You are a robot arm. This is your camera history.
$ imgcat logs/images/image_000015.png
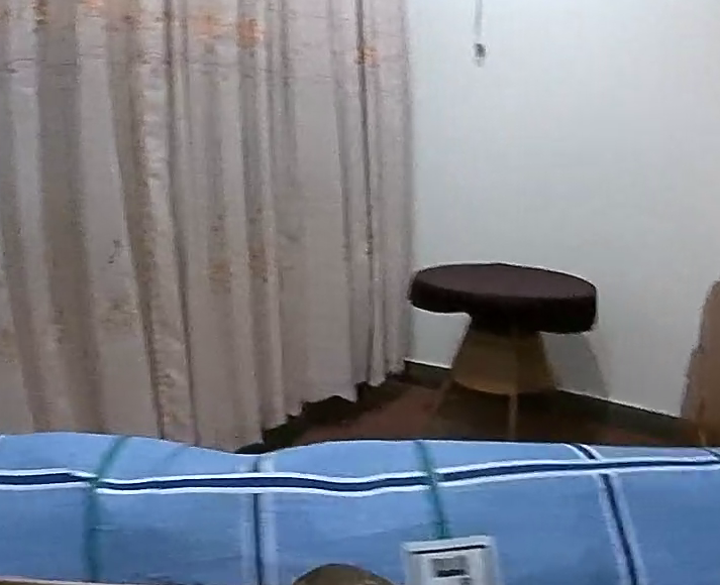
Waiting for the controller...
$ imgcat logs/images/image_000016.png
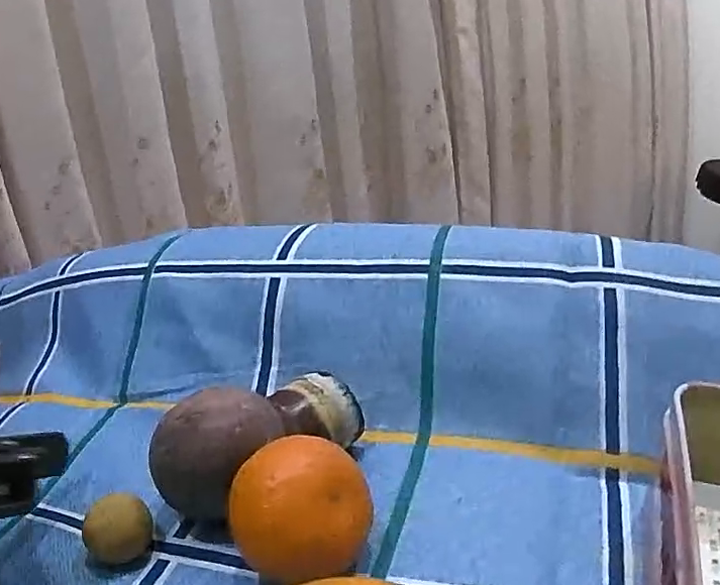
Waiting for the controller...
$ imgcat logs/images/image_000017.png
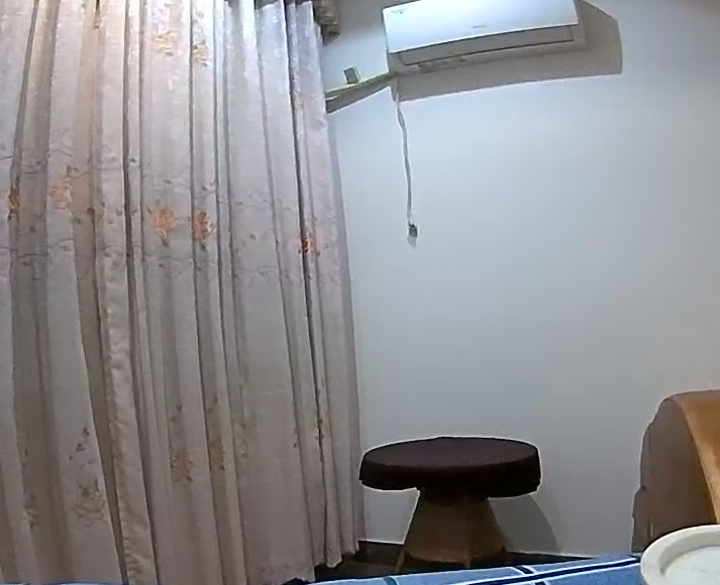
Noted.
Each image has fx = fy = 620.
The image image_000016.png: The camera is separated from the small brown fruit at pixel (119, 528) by 0.19 m.
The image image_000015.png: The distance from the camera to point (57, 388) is 1.22 m.
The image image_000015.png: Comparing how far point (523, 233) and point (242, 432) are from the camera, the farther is point (523, 233).
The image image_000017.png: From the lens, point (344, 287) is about 2.55 m away.
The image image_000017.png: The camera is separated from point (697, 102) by 2.14 m.
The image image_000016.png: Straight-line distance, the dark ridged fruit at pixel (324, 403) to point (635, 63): 1.98 m.
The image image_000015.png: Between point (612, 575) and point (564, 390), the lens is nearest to point (612, 575).
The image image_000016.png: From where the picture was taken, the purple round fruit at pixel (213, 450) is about 0.19 m away.
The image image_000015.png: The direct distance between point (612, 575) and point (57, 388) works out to 1.26 m.
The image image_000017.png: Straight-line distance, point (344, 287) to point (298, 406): 0.59 m.
